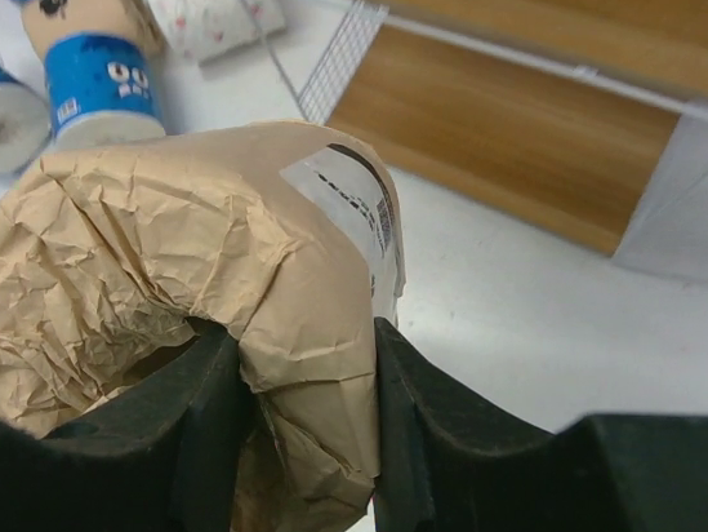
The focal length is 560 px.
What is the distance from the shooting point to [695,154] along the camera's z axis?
49.9cm

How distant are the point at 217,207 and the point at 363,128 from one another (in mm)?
462

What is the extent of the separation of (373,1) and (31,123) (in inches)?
19.11

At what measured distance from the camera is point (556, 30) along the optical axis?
280 millimetres

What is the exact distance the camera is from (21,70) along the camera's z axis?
67.9 centimetres

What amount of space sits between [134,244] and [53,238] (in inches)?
0.70

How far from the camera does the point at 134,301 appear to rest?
118mm

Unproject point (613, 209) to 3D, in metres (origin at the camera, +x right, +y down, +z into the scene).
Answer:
(0.220, -0.048, 0.491)

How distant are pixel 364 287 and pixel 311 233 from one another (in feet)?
0.056

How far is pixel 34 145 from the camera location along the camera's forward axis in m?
0.633

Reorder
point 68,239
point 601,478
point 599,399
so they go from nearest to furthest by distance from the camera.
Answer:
point 601,478
point 68,239
point 599,399

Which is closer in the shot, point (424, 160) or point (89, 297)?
point (89, 297)

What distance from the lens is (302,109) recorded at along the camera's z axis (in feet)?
1.894

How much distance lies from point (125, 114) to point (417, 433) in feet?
1.727

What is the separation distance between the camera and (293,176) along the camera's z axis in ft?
0.416

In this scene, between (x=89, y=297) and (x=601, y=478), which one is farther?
(x=89, y=297)

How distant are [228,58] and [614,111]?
0.401 m

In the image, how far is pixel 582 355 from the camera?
484 millimetres

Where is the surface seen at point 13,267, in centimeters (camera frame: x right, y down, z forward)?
(-7.4, 0.0, 11.7)

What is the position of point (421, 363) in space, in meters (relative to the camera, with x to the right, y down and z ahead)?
(0.012, 0.018, 0.104)

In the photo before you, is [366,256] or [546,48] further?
[546,48]

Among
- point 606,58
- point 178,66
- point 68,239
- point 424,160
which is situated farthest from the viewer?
point 178,66

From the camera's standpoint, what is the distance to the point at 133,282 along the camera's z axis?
0.117 m
